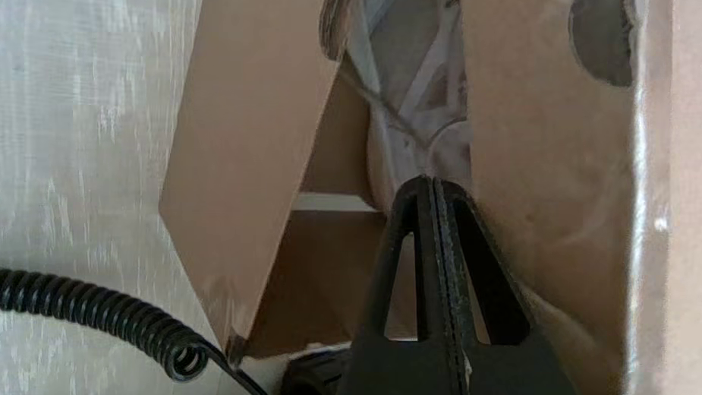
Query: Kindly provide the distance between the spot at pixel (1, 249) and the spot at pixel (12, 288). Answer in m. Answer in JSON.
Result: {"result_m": 0.033}
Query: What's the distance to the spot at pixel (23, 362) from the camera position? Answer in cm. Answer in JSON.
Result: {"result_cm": 32.0}
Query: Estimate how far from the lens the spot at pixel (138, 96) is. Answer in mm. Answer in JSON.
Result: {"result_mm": 274}
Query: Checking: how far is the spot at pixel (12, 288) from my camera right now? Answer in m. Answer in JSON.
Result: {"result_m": 0.255}
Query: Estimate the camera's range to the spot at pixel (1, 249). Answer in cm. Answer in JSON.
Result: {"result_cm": 27.6}
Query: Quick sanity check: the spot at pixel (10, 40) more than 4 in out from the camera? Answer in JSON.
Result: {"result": true}
